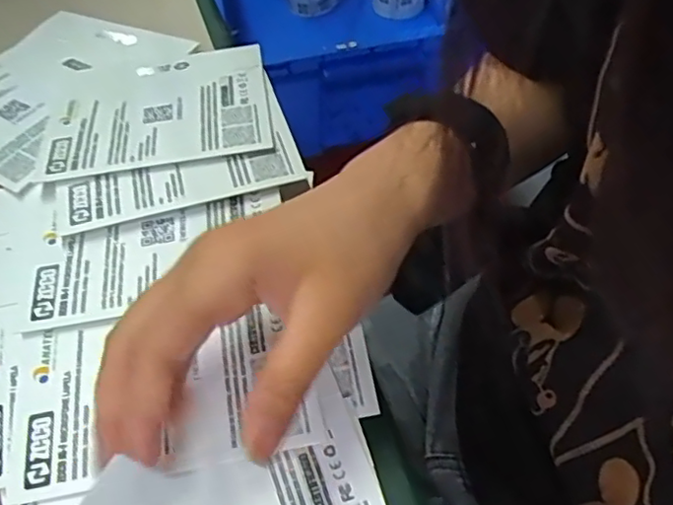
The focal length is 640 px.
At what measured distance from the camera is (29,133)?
14.22 inches

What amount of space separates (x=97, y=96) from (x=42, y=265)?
129mm

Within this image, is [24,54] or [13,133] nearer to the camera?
[13,133]

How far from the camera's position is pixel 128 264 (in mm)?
289

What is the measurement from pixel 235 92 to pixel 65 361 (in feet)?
0.57

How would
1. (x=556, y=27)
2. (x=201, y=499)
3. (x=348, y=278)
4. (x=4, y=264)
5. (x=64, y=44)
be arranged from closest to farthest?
1. (x=348, y=278)
2. (x=201, y=499)
3. (x=4, y=264)
4. (x=556, y=27)
5. (x=64, y=44)

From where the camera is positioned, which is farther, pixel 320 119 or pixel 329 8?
pixel 329 8

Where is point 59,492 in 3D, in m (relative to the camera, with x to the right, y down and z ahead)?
(-0.103, 0.089, 0.236)

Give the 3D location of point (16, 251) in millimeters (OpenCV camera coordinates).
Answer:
(-154, -1, 307)

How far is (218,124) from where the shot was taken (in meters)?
0.34

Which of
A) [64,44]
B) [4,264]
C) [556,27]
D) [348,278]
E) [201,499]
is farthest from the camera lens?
[64,44]

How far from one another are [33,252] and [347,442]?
0.17 m

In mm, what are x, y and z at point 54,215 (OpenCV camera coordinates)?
(-137, -18, 309)

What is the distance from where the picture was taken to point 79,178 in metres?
0.32

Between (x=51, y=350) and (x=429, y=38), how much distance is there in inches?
19.89

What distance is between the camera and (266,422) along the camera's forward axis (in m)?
0.19

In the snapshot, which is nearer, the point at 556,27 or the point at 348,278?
the point at 348,278

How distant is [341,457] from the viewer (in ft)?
0.80

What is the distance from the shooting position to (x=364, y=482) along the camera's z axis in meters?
0.24

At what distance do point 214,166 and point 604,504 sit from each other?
22.8 centimetres

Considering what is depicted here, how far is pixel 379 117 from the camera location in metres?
0.72

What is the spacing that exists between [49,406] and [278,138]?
0.541 feet

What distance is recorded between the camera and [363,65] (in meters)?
0.64
